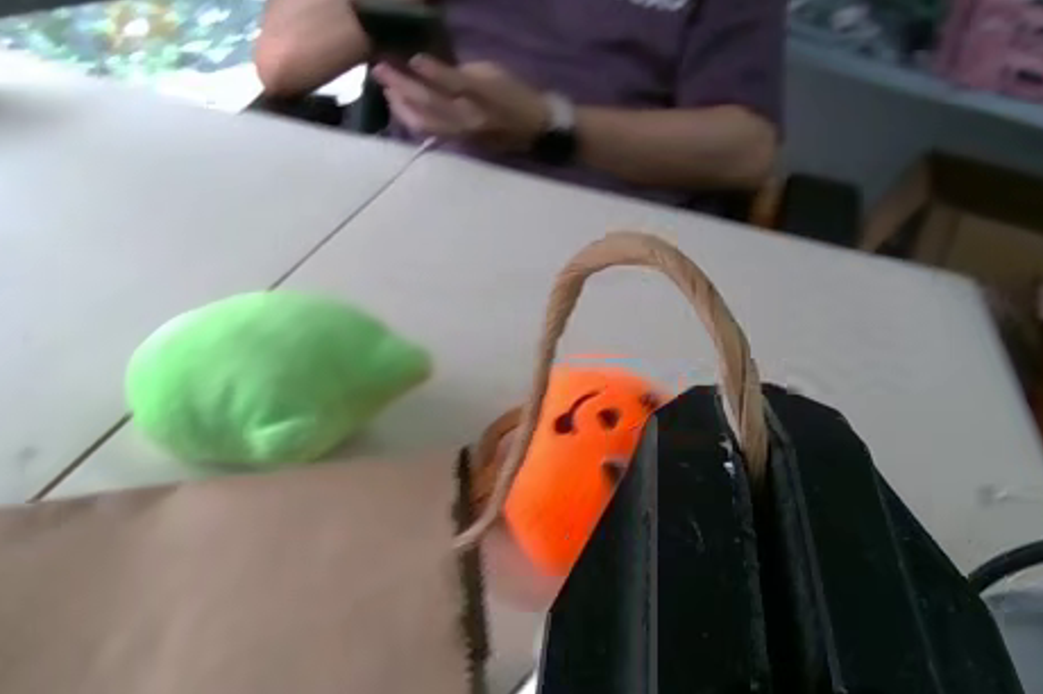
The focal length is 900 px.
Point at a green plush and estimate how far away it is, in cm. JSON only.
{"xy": [257, 379], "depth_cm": 30.5}
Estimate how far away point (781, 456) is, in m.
0.076
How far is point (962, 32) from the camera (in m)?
1.370
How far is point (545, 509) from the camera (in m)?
0.294
